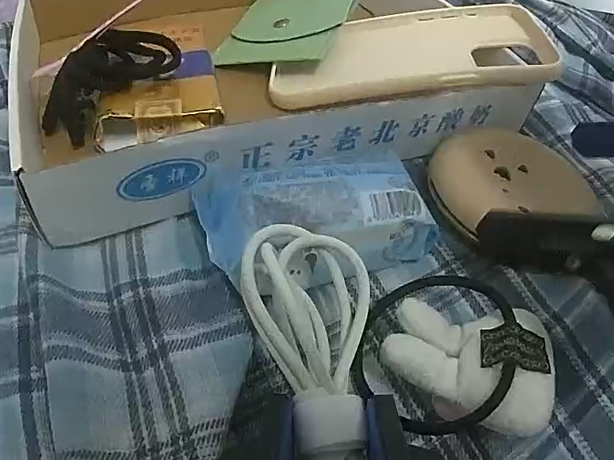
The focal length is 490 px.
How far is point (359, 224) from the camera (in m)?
0.153
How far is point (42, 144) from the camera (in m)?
0.183
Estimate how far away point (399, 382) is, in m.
0.144
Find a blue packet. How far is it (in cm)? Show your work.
Pixel: (367, 204)
Edges: (205, 233), (426, 207)
Span in pixels = √((426 − 205)² + (233 − 207)²) = 223 px
Actual span ≈ 7.2 cm
Depth = focal length × actual span ÷ span in pixels = 490 × 7.2 ÷ 223 = 15.8 cm
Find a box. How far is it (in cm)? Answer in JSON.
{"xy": [85, 193], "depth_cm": 14.2}
